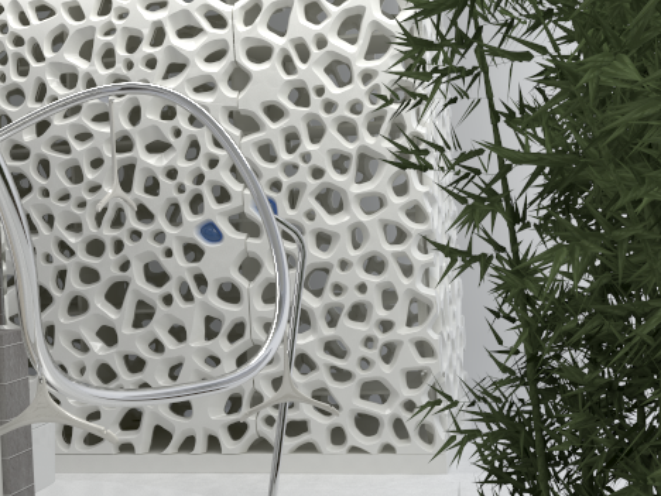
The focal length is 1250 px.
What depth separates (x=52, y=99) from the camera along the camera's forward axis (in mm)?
7058

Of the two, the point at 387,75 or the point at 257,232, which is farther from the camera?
the point at 257,232

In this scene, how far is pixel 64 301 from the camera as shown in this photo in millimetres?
6983

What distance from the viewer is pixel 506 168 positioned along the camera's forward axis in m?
1.92

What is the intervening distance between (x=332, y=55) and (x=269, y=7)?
437 millimetres

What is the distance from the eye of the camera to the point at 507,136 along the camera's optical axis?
867cm

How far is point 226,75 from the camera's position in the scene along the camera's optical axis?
675 centimetres

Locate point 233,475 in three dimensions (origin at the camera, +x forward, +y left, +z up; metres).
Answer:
(6.74, 0.52, -1.21)

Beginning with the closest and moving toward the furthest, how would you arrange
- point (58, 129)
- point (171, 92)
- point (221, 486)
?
point (171, 92) < point (221, 486) < point (58, 129)

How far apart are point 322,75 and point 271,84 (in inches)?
10.9

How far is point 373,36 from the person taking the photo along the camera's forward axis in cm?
678

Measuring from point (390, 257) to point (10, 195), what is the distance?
3.93 meters

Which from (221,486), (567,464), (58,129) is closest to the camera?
(567,464)

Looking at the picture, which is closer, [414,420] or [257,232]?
[414,420]

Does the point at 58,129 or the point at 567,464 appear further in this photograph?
the point at 58,129

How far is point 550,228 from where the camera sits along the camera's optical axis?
3.85 metres

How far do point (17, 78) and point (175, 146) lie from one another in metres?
1.05

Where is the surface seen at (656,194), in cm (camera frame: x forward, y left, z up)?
(173, -44, 7)

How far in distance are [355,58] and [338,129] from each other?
1.68 feet

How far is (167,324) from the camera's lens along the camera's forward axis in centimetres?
688

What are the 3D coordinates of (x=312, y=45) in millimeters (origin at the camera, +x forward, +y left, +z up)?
(6632, 94, 1074)

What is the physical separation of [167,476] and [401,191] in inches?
88.6

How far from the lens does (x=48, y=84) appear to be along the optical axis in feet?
22.8
